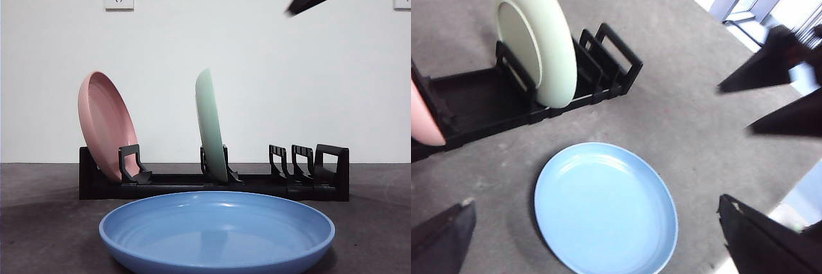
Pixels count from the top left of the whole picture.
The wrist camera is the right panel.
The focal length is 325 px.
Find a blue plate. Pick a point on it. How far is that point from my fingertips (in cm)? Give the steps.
Where the fingertips would meet: pixel (600, 206), depth: about 12.3 cm
Blue plate: pixel (606, 211), depth: about 45.2 cm
Forward = object depth - fingertip depth = 45.2 - 12.3 = 32.9 cm
Right of the fingertips: about 1.1 cm
Down from the fingertips: about 8.6 cm
Straight-line distance = sqrt(forward^2 + right^2 + down^2) = sqrt(32.9^2 + 1.1^2 + 8.6^2) = 34.0 cm
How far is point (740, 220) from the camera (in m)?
0.104
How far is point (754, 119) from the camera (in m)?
0.732
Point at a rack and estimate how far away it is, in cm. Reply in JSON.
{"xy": [507, 102], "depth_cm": 50.9}
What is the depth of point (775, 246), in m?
0.087
